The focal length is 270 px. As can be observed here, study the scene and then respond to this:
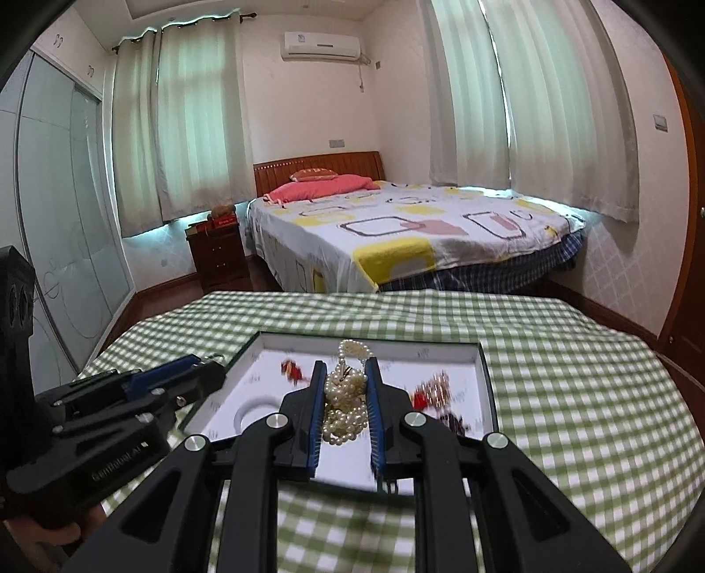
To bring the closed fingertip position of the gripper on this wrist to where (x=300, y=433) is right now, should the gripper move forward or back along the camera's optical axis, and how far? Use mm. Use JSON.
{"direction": "back", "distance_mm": 58}

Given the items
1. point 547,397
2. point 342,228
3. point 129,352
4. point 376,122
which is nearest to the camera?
point 547,397

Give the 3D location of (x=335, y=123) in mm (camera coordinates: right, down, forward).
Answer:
(-91, -1871, 2364)

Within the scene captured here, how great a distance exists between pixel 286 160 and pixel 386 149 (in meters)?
1.076

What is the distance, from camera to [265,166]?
221.5cm

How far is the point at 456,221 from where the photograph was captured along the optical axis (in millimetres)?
857

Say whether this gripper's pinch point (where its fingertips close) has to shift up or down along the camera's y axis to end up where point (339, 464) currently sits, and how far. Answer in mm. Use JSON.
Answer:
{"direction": "down", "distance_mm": 123}

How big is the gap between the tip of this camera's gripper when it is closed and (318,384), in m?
0.032

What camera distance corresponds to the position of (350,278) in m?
0.612

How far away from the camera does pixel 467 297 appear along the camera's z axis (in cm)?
52.7

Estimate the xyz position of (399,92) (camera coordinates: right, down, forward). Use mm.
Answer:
(541, -2025, 1979)

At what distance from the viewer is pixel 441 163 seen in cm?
184.0

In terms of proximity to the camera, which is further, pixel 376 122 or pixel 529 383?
pixel 376 122

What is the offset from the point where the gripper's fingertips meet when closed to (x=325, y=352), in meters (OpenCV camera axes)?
(-0.027, 0.036, 0.260)

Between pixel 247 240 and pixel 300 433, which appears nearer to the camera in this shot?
pixel 300 433

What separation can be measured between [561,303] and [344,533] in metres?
0.599

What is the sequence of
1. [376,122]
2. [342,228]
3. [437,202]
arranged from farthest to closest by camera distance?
[376,122]
[437,202]
[342,228]

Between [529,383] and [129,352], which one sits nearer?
[529,383]

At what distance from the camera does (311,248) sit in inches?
31.84

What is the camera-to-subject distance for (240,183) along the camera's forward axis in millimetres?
2124

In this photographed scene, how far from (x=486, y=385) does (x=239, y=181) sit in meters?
2.451

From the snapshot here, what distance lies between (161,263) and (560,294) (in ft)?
10.553

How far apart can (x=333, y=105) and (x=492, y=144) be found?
5.757 feet

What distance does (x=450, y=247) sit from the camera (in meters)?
0.680

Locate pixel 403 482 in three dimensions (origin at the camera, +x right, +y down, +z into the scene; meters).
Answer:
(0.055, 0.165, 0.203)

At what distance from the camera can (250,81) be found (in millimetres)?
1817

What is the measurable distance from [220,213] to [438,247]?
1.956 metres
